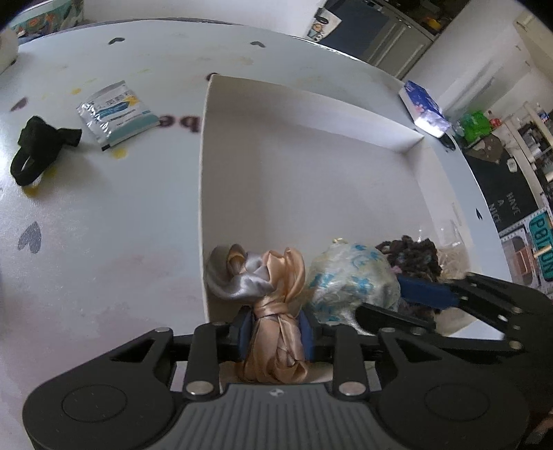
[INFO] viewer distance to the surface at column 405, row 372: 6.2 cm
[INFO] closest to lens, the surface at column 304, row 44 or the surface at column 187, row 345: the surface at column 187, row 345
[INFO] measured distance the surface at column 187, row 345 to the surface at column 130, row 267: 11.0 cm
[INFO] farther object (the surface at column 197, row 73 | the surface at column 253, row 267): the surface at column 197, row 73
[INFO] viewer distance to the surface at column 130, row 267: 17.0 cm
